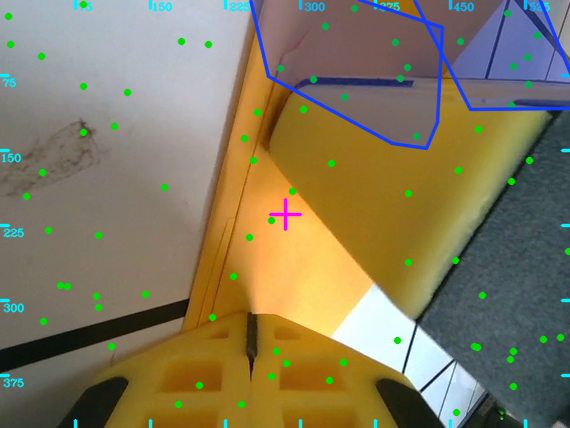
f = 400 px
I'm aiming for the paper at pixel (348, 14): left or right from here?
Right.
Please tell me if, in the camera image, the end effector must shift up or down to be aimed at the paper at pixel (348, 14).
Up.
